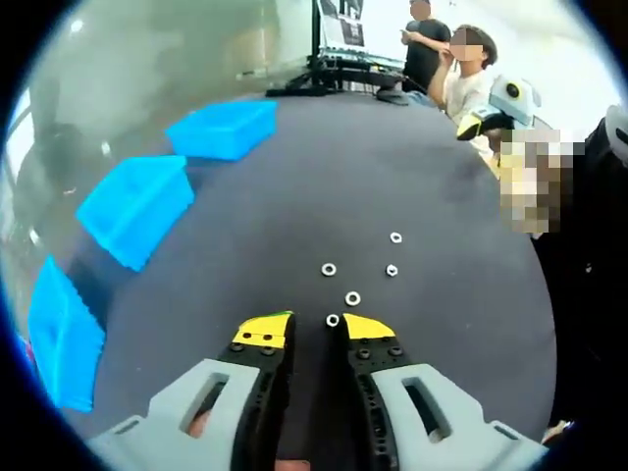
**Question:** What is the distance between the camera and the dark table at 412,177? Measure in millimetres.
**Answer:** The camera is separated from the dark table at 412,177 by 233 mm.

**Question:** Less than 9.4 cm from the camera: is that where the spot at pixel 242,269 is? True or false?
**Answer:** False

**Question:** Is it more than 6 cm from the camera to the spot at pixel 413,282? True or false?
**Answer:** True

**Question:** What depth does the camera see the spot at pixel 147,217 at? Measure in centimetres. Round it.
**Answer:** The range from the camera to the spot at pixel 147,217 is 14 cm.

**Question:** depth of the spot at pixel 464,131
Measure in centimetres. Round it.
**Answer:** Seen from the camera, the spot at pixel 464,131 lies at a depth of 19 cm.

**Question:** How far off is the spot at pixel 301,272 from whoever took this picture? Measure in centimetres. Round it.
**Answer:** From the viewpoint of this photo, the spot at pixel 301,272 is 15 cm away.

